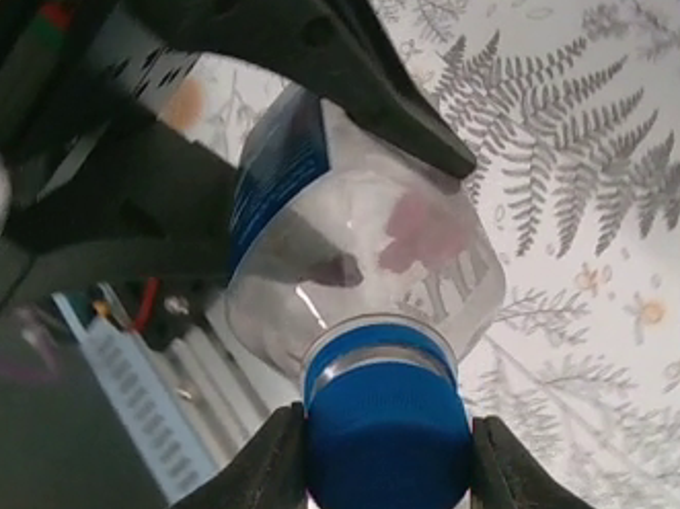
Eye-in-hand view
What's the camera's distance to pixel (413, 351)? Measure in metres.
0.15
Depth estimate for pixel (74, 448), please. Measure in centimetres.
52
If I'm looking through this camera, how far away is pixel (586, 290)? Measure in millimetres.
359
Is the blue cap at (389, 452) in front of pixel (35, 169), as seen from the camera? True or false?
true
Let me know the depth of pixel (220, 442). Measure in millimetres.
461
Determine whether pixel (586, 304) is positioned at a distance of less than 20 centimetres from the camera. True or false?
false
